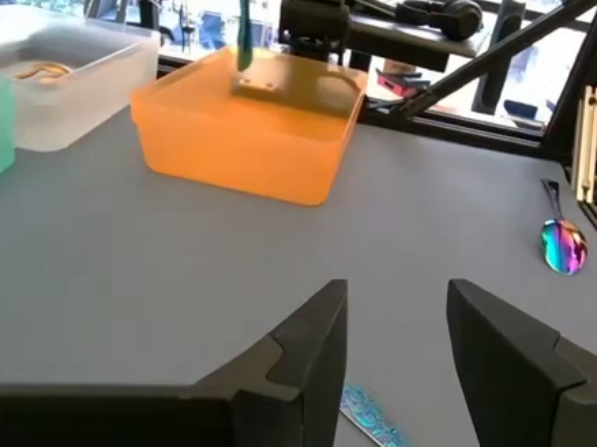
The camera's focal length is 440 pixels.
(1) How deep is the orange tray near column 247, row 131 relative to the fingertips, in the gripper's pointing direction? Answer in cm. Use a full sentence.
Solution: Depth-wise, along the approach, the orange tray near column 247, row 131 lies in front of the fingers by 25.2 cm.
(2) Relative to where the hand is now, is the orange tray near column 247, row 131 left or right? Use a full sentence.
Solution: Compared with the jaws, the orange tray near column 247, row 131 is off to the left.
